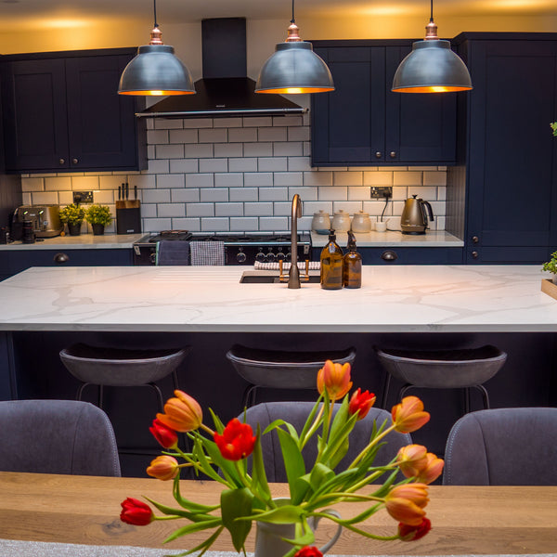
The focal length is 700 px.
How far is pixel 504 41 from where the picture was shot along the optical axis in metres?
4.82

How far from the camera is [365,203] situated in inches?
218

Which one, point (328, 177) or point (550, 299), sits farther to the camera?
point (328, 177)

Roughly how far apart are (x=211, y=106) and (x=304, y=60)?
2339mm

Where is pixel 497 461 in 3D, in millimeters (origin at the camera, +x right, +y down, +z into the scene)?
(518, 435, 1649)

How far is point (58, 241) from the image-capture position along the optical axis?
519 centimetres

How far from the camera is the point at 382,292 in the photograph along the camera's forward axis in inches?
117

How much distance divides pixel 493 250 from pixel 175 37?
114 inches

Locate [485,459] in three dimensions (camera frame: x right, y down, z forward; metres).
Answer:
(0.49, 0.43, 1.64)

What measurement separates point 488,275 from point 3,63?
3958 millimetres

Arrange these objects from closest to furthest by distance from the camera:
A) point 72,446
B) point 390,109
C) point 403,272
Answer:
point 72,446 < point 403,272 < point 390,109

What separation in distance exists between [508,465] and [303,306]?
3.88 ft

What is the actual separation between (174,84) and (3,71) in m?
3.08

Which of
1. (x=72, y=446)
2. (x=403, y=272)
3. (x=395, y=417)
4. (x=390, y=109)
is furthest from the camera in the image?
(x=390, y=109)

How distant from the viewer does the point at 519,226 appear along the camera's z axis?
4.96m

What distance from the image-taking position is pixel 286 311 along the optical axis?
262 centimetres

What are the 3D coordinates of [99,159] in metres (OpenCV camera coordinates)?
(-1.36, -0.91, 5.28)

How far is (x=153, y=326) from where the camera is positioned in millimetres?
2449

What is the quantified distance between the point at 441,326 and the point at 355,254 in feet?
2.51

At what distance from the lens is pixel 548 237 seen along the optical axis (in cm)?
495

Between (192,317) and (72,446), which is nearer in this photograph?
(72,446)

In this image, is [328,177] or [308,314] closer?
[308,314]

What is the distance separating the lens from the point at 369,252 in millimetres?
4922
